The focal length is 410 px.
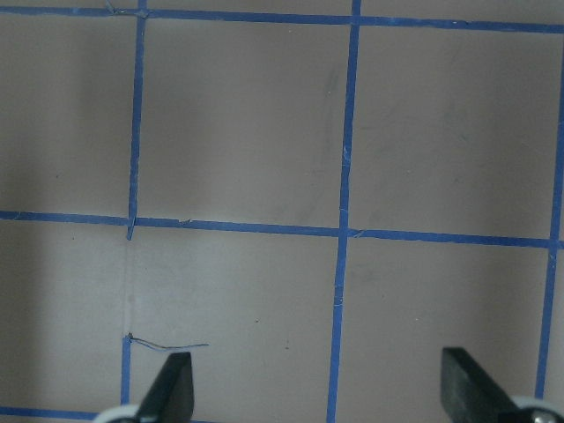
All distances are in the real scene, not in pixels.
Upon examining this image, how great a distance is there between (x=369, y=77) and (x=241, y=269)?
0.264 m

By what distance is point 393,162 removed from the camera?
18.34 inches

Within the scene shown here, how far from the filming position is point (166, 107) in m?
0.472

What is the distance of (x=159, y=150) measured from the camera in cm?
47.5

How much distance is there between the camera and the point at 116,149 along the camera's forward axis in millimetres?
477

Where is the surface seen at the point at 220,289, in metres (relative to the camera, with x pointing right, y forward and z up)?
(-0.074, 0.480, -0.091)

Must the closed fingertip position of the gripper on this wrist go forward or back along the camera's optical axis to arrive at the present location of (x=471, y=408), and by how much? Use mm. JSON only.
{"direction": "back", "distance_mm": 39}

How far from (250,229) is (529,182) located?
0.320m

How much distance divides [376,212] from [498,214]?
0.137 metres

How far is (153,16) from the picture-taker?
1.535 ft

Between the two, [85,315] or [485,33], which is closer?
[485,33]

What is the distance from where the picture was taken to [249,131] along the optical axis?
47.0cm

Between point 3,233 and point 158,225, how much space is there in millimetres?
189

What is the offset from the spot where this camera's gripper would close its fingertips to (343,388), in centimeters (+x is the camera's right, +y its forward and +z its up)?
(5.8, 32.0, -14.9)

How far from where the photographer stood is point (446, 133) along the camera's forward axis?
46.2 cm

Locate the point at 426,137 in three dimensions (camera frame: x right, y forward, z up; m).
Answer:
(0.161, 0.463, 0.084)

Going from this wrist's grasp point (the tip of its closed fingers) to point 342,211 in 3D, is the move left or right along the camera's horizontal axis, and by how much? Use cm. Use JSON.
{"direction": "right", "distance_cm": 5.5}

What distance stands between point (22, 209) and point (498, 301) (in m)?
0.566

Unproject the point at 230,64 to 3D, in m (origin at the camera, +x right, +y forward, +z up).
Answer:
(-0.061, 0.468, 0.167)

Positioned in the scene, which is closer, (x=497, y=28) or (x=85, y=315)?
(x=497, y=28)

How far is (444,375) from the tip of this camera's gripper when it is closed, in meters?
0.048

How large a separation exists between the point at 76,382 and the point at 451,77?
1.853 ft

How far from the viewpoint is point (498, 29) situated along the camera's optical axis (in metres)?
0.455

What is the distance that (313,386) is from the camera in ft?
1.579
